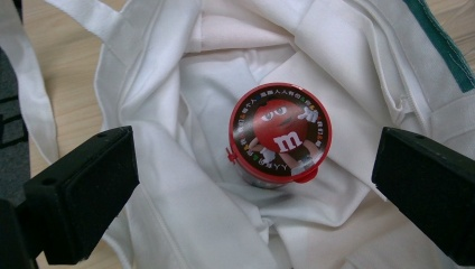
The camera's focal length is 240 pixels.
<question>checking depth order, the strap at (x=35, y=104) or the round red candy tin nearer the camera?</question>
<answer>The round red candy tin.</answer>
<question>Is the round red candy tin small enough across to fit a 3 centimeters opening? Yes or no?</question>
<answer>No.</answer>
<question>distance camera the white tote bag</question>
<answer>21 centimeters.</answer>
